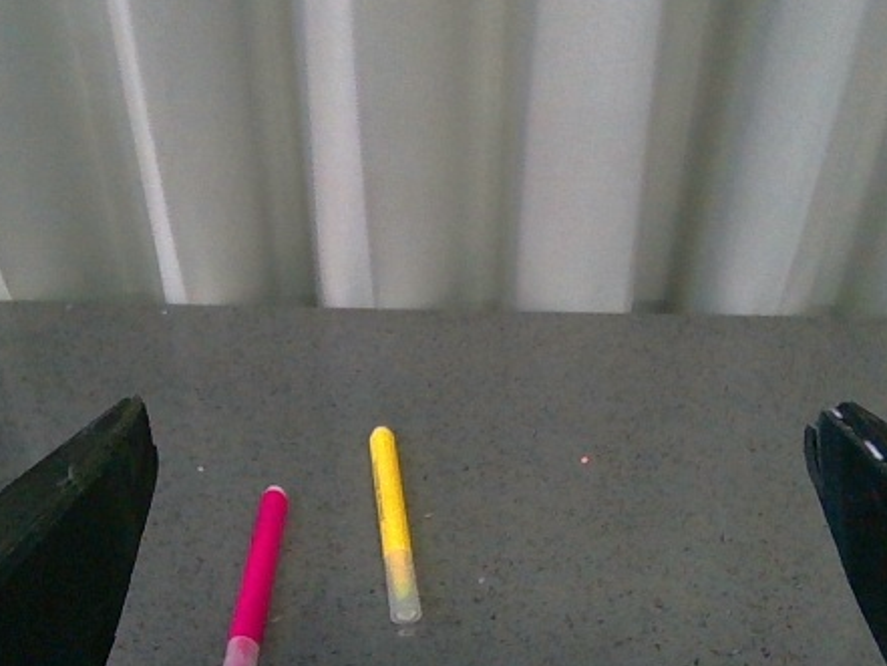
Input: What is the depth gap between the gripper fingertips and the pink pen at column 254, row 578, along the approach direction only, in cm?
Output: 19.5
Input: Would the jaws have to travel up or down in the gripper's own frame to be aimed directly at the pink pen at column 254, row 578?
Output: down
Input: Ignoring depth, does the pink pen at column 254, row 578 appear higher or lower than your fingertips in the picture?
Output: lower
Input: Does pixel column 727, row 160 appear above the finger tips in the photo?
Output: yes
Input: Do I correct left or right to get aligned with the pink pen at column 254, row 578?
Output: left
